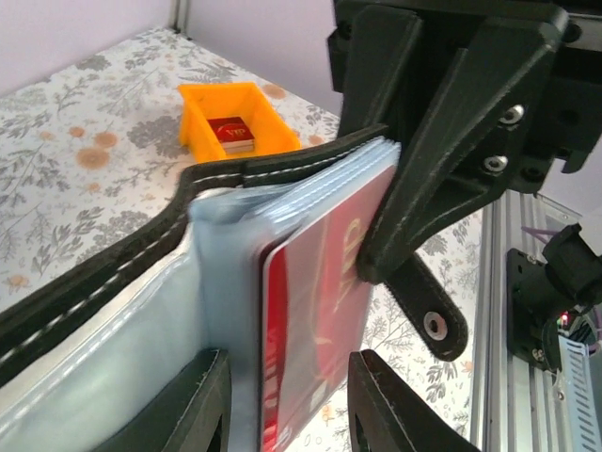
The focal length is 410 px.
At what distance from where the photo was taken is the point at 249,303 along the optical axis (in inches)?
3.08

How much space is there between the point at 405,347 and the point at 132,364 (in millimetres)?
463

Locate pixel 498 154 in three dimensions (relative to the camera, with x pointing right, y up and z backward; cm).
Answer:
(6.6, 2.4, -13.9)

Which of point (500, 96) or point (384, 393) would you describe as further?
point (500, 96)

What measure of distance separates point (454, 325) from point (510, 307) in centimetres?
51.5

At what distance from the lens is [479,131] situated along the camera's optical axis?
0.371 feet

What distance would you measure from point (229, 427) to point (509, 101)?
11.4 centimetres

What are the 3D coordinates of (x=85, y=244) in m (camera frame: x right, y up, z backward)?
(-0.236, -0.020, -0.432)

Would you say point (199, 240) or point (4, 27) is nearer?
point (199, 240)

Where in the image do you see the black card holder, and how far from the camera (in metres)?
(53,312), 0.055 metres

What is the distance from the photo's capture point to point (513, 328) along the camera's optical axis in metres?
0.55

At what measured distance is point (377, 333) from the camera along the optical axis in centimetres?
48.6

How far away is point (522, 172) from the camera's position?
0.15 m

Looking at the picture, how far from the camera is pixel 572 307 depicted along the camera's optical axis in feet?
1.78

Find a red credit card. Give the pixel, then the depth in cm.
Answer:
(316, 312), 10.2 cm

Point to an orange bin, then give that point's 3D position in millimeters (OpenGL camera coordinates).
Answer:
(197, 104), at (-148, 171, -569)

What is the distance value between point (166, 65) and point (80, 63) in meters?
0.14

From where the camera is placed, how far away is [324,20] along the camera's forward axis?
742mm

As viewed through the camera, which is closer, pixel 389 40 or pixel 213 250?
pixel 213 250

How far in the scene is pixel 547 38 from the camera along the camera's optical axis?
0.11 meters
